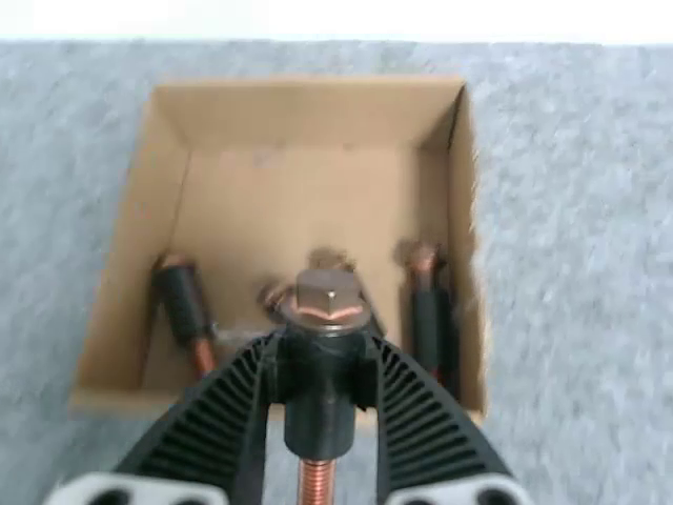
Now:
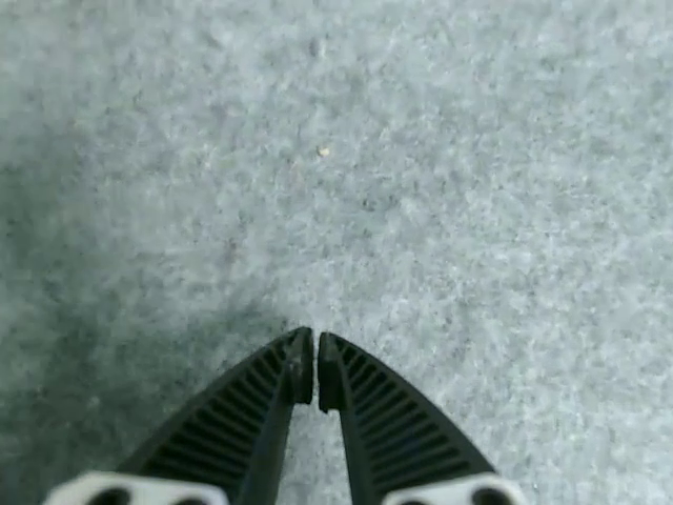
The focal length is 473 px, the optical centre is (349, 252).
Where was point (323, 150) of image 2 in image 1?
out of view
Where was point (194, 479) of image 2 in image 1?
on the gripper
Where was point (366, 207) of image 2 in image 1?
out of view
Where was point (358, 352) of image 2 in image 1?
on the gripper
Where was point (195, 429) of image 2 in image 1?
on the gripper
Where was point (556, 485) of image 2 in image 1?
out of view
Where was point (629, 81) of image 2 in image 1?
out of view
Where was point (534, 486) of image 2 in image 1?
out of view
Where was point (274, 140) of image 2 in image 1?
out of view
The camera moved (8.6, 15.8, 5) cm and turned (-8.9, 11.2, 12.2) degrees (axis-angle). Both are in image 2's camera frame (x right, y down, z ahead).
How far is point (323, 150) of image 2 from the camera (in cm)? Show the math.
In image 1: out of view, so can't triangulate
Depth: about 15.6 cm
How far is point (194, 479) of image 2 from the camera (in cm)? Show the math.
In image 1: it moves with the camera, so can't triangulate
Depth: about 7.9 cm
